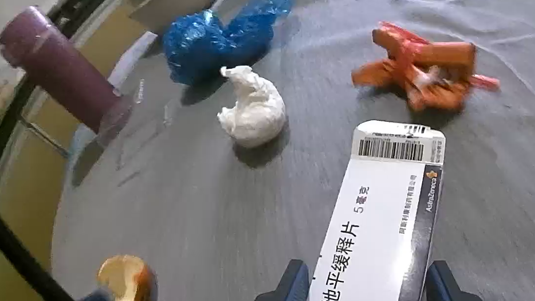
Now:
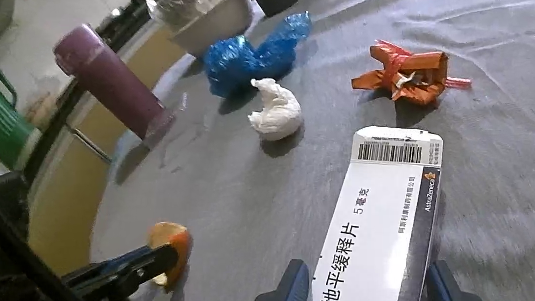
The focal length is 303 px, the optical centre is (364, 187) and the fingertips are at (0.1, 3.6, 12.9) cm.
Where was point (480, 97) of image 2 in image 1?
[511, 102]
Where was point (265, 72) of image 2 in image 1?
[237, 55]
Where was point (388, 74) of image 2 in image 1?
[399, 67]
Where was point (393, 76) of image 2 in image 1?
[407, 70]
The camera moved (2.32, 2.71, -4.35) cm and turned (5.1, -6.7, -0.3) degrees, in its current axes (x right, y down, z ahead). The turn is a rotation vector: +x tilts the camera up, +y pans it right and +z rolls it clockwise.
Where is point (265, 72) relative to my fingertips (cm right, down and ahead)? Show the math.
Match in image 1: (237, 55)
Lens distortion: too large to triangulate
Depth ≈ 29.4 cm
Right of the camera ≈ -10.6 cm
Down from the camera ≈ -12.3 cm
From the fingertips = (right, down, depth) - fingertips = (-10.6, -12.3, 29.4) - (0.1, 3.6, 12.9) = (-10.7, -15.9, 16.5) cm
Between the fingers? no
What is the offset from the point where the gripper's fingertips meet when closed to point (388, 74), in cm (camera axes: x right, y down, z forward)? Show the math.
Match in image 1: (399, 67)
Lens distortion: small
Corrected for the turn = (399, 67) rotated by (-5.1, 6.7, 0.3) degrees = (434, 95)
Disparity in x = 434 - 388 = 46 px
Pixels from centre = 434 - 364 = 70 px
Depth = (focal length · move right - pixels from centre · move ahead) / disparity = (303 · 2.32 - 70 · (-4.35)) / 46 = (702.96 - (-304.5)) / 46 = 1007.46 / 46 = 21.9 cm
Right of the camera ≈ 1.9 cm
Down from the camera ≈ -8.7 cm
From the fingertips = (right, down, depth) - fingertips = (1.9, -8.7, 21.9) - (0.1, 3.6, 12.9) = (1.8, -12.3, 9.0) cm
Between the fingers? no
